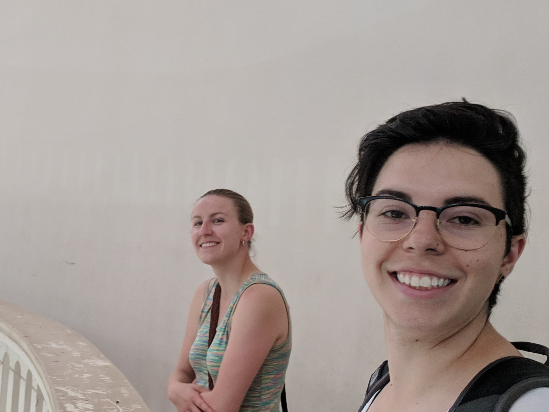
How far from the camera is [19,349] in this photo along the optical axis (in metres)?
3.29

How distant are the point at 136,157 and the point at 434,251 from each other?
5.17m

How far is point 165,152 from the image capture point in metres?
5.71

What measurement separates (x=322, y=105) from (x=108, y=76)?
2.79 meters

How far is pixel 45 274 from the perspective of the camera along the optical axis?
6.88 m

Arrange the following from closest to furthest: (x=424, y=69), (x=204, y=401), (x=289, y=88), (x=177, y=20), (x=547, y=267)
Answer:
(x=204, y=401), (x=547, y=267), (x=424, y=69), (x=289, y=88), (x=177, y=20)

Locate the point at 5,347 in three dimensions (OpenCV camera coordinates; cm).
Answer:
(-153, 81, 362)

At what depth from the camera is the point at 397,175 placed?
1145 millimetres

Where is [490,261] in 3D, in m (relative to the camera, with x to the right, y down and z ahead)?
(0.33, 0.09, 1.09)

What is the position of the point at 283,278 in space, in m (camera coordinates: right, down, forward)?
(0.06, 0.49, 4.53)

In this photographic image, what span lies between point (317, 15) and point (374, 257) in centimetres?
361

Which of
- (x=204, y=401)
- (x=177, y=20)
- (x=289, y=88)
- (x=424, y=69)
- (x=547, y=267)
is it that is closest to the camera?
(x=204, y=401)

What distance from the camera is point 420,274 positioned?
3.62ft

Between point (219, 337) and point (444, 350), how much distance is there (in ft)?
4.70

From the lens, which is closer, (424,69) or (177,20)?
(424,69)

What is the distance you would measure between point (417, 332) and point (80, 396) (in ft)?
5.60

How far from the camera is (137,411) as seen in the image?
7.72ft

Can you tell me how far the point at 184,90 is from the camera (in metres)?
5.61

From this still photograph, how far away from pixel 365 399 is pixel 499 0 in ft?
8.78

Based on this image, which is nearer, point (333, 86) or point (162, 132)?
point (333, 86)

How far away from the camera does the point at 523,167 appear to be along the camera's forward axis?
3.83 ft

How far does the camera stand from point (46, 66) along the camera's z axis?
7012mm

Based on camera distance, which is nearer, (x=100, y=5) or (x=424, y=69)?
(x=424, y=69)
